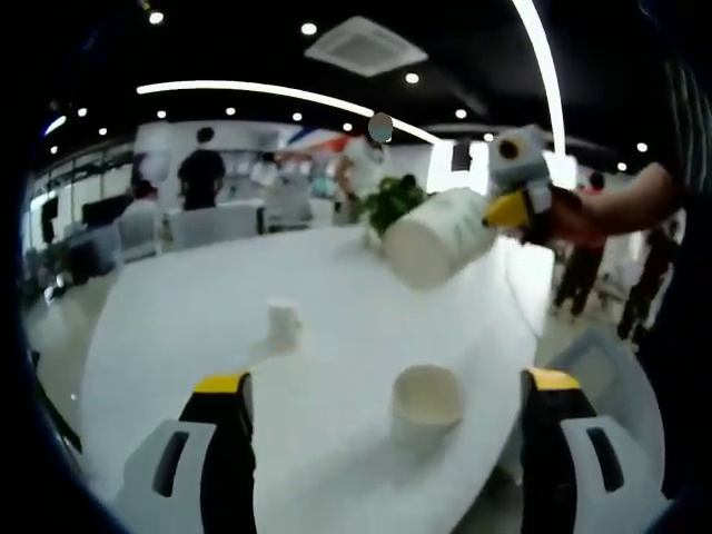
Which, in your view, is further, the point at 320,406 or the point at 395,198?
the point at 395,198

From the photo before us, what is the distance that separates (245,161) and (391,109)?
3281 mm

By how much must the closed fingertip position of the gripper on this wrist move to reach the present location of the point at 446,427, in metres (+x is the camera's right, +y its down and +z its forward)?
(0.060, 0.082, 0.043)

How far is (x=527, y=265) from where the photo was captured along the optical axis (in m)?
1.08

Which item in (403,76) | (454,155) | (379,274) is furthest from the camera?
(403,76)

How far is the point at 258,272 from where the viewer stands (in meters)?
0.68

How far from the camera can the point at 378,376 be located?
34.4cm

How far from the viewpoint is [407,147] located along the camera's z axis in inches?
234.48

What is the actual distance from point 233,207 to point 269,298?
30.15 inches

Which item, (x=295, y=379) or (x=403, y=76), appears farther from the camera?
(x=403, y=76)

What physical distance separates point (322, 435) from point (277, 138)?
565.0 centimetres

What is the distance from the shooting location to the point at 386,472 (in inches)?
7.62

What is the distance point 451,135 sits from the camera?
201.62 inches

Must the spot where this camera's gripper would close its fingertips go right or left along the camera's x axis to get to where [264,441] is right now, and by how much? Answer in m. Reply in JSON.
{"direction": "left", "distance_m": 0.136}

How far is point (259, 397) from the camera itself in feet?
0.88

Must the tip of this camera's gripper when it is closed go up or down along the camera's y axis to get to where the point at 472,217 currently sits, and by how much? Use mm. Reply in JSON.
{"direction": "up", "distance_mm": 94}

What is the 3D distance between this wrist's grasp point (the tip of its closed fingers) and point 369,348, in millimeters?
295

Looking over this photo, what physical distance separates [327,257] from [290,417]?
66.9 centimetres

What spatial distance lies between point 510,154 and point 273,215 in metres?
2.85

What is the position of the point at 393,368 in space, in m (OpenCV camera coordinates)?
(0.022, 0.153, 0.363)

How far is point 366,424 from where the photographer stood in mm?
258

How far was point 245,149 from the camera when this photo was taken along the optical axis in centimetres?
390.0

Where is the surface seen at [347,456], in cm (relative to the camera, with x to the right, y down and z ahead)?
(-3.7, 20.7, 20.9)

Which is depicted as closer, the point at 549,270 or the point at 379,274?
the point at 379,274

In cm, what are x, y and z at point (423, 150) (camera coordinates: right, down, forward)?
(117.2, -333.0, 571.9)

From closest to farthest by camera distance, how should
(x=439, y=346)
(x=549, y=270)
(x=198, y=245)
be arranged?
1. (x=439, y=346)
2. (x=198, y=245)
3. (x=549, y=270)

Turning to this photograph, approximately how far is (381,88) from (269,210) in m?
2.95
